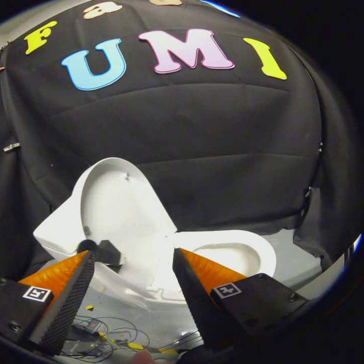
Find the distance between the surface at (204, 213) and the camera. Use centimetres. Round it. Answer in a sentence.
The depth is 95 centimeters.

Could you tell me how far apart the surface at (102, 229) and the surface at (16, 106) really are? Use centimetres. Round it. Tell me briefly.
~96 centimeters

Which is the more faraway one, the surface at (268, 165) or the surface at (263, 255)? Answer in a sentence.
The surface at (268, 165) is deeper.

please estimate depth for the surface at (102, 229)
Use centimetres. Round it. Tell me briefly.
About 34 centimeters.

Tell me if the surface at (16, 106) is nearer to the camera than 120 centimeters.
yes

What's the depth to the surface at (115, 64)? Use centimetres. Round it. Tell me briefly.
Estimated at 50 centimeters.

